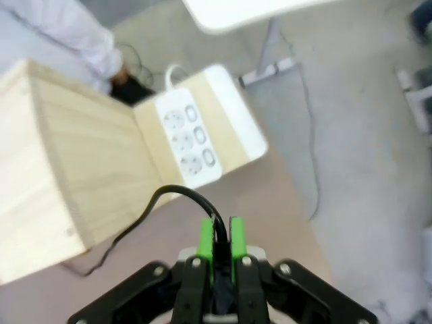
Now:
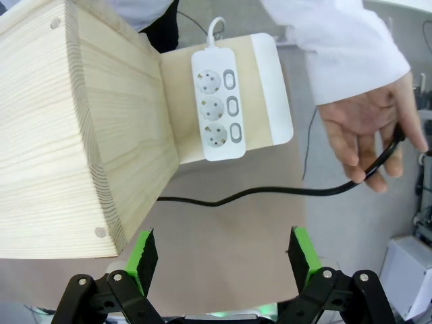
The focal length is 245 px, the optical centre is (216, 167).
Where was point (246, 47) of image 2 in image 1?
[202, 84]
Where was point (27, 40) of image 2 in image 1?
[9, 106]
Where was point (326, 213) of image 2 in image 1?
[352, 225]
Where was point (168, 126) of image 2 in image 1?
[149, 167]
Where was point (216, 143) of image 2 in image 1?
[195, 172]
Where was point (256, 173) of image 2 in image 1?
[246, 194]
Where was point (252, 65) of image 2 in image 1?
[211, 95]
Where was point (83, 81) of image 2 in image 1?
[48, 126]
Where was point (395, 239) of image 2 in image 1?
[428, 228]
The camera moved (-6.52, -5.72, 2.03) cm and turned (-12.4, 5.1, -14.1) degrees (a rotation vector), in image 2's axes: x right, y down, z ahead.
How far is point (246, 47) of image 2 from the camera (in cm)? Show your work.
Same point in image 1: (202, 84)
Lens distortion: too large to triangulate
Depth by eye ≈ 38.8 cm
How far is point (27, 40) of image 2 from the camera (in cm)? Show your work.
Same point in image 1: (9, 106)
Lens distortion: too large to triangulate
Depth by eye ≈ 11.5 cm
